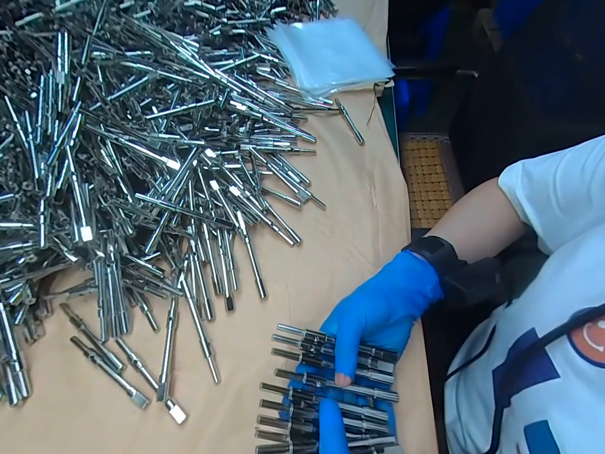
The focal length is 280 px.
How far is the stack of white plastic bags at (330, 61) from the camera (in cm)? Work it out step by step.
Endpoints: (267, 29), (394, 75)
True span ≈ 26.3 cm
Apparent span = sqrt((394 - 267)^2 + (75 - 29)^2) = 135 px
Distance from the camera = focal length * true span / apparent span = 280 * 26.3 / 135 = 54.5 cm
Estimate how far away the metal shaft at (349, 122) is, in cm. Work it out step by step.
Endpoints: (335, 98), (363, 145)
True span ≈ 8.9 cm
Apparent span = sqrt((363 - 335)^2 + (145 - 98)^2) = 55 px
Distance from the camera = focal length * true span / apparent span = 280 * 8.9 / 55 = 45.3 cm
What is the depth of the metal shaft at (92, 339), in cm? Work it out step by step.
Endpoints: (59, 304), (122, 371)
True span ≈ 9.9 cm
Apparent span = sqrt((122 - 59)^2 + (371 - 304)^2) = 92 px
Distance from the camera = focal length * true span / apparent span = 280 * 9.9 / 92 = 30.1 cm
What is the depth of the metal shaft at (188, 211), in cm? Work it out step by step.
Endpoints: (134, 195), (232, 226)
True span ≈ 12.3 cm
Apparent span = sqrt((232 - 134)^2 + (226 - 195)^2) = 103 px
Distance from the camera = focal length * true span / apparent span = 280 * 12.3 / 103 = 33.4 cm
